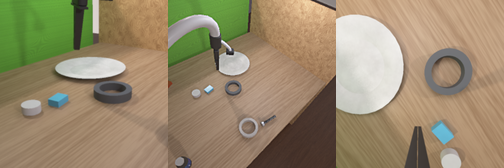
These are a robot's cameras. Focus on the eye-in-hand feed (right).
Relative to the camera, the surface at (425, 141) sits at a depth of 27.2 cm.
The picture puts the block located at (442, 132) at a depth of 24.9 cm.
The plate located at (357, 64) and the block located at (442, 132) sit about 29.0 cm from each other.
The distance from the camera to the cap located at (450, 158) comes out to 25.2 cm.
